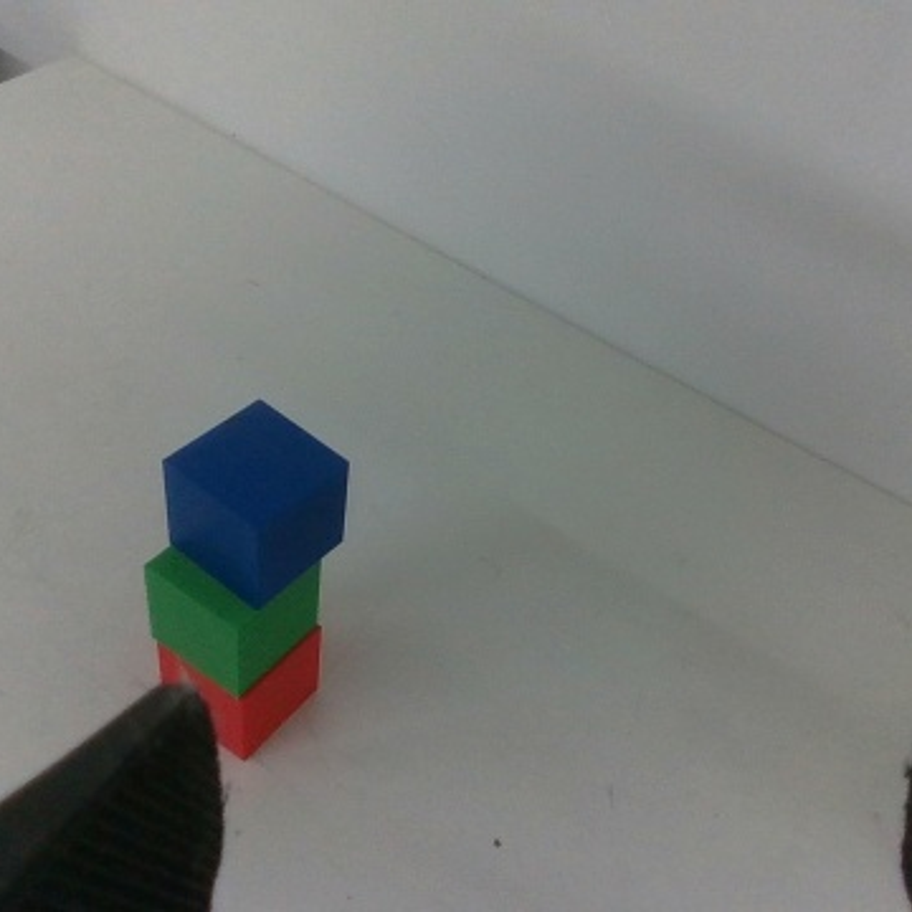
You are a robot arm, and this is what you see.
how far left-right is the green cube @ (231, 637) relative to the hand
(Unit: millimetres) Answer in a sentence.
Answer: To be in line with the green cube @ (231, 637), the fingertips should slide 116 millimetres to the left.
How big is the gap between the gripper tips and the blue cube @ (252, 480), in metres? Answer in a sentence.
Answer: The Euclidean distance from the gripper fingertips to the blue cube @ (252, 480) is 0.336 metres.
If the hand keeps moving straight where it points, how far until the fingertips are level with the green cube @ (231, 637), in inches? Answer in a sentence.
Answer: Moving straight along its axis, the tool tip reaches the level of the green cube @ (231, 637) after 11.8 inches.
